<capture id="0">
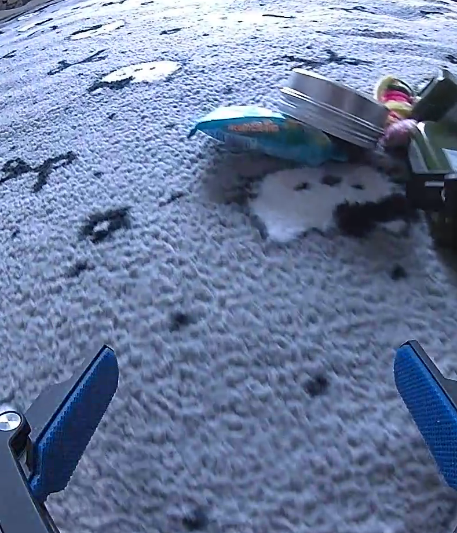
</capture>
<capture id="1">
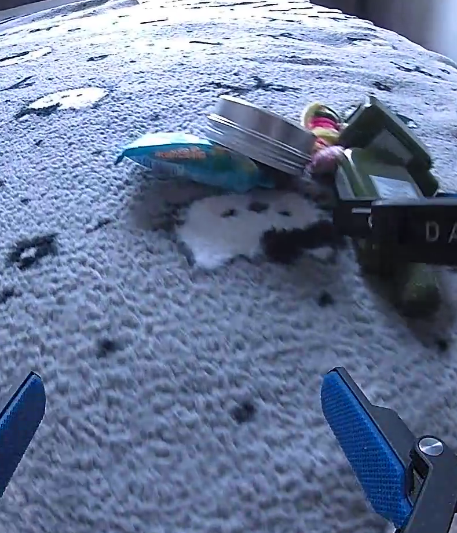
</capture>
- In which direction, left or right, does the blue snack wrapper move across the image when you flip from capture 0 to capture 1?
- left
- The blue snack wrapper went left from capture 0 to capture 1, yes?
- yes
